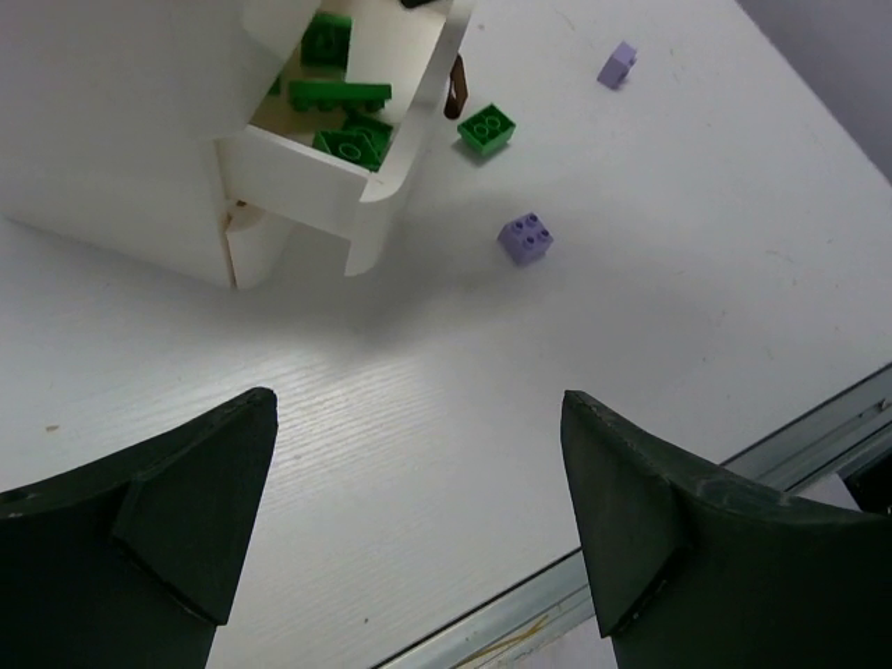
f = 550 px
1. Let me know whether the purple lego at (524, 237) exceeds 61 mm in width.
No.
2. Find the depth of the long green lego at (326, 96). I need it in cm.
Around 34.0 cm.
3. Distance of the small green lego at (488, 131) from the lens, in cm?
Around 48.6 cm.
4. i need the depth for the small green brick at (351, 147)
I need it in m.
Around 0.316 m.
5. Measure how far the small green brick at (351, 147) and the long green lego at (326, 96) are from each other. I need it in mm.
Around 50 mm.
